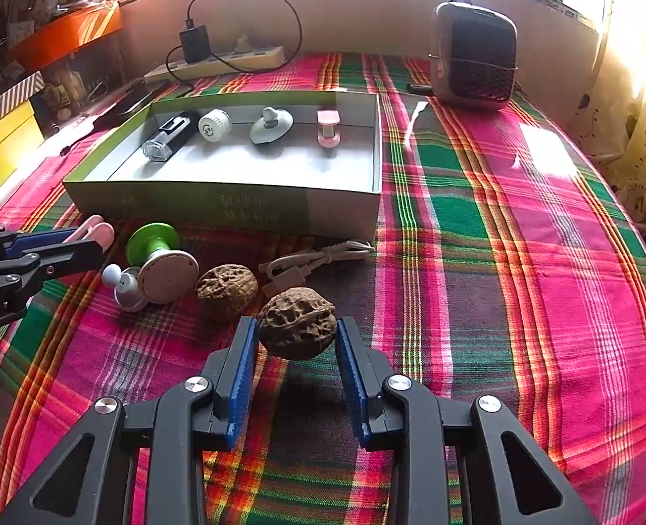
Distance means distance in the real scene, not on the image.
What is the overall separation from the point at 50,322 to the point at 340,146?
25.8 cm

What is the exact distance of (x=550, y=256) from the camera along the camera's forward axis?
16.8 cm

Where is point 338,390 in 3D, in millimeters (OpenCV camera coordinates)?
(8, 55, 124)

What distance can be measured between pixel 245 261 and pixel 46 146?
1.614 ft

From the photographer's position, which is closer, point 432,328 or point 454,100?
point 432,328

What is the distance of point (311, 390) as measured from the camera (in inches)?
4.90

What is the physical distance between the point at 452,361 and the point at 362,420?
0.254 feet

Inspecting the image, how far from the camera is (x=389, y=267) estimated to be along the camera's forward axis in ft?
0.54

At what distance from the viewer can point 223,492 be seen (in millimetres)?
94

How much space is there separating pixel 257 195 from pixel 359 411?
0.12 metres

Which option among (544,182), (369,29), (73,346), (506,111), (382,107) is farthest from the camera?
(369,29)

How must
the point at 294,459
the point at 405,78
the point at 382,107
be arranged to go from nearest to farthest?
1. the point at 294,459
2. the point at 382,107
3. the point at 405,78

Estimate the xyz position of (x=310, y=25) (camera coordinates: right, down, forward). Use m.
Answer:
(-0.011, -0.442, 0.444)

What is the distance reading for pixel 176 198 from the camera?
0.549 feet

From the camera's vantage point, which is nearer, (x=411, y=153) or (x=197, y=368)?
(x=197, y=368)

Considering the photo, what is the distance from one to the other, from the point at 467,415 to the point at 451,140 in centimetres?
25.8

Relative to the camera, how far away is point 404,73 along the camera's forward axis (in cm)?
40.2

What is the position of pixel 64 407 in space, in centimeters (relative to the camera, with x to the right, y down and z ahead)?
(-13.6, 8.2, 10.5)

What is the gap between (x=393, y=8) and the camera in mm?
396

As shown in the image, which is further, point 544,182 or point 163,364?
point 544,182

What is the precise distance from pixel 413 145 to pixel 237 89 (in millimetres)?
251

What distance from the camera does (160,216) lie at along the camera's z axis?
0.18 meters

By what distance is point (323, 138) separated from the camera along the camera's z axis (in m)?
0.23
